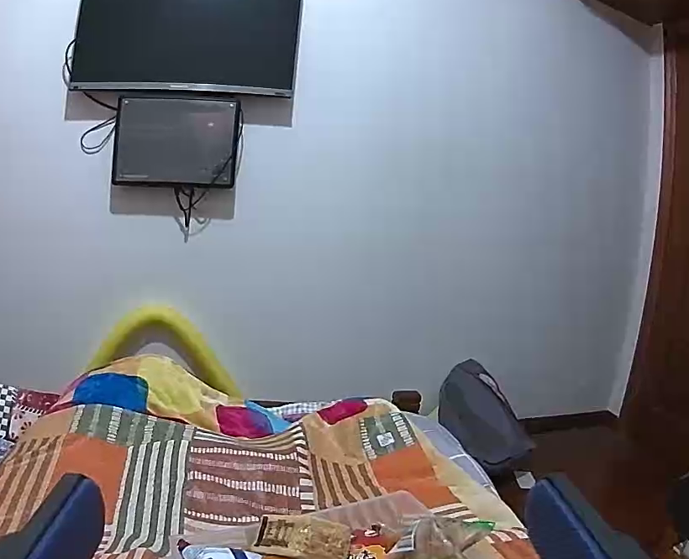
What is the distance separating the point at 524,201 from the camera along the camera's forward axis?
6.489 feet

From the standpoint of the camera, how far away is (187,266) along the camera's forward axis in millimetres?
1673

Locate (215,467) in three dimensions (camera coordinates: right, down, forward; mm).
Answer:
(-196, 284, 733)

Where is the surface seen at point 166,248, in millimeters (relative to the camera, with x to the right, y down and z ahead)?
(-586, -109, 1644)

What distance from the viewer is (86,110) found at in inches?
58.59

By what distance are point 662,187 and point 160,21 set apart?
2176 millimetres

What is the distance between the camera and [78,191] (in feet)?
5.01

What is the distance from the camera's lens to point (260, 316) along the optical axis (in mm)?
1773

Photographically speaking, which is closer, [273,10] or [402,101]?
[273,10]

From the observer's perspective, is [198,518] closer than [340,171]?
Yes

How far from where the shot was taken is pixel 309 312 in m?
1.82

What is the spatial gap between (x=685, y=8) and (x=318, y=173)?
182.0 centimetres

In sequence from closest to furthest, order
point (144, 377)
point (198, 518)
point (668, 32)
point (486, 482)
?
point (198, 518) < point (486, 482) < point (144, 377) < point (668, 32)

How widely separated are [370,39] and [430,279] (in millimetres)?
910

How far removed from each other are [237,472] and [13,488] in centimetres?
35.1

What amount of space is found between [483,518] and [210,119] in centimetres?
136.3

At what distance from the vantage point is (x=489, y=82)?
1854mm

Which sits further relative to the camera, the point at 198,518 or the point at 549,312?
the point at 549,312

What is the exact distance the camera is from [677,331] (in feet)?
6.32

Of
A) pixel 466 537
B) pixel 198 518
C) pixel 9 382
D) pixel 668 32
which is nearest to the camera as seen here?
pixel 466 537

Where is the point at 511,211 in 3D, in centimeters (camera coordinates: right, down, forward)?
(66.1, -27.6, 197.0)

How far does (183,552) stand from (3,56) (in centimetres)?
173.5

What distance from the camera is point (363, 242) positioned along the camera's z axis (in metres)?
1.83
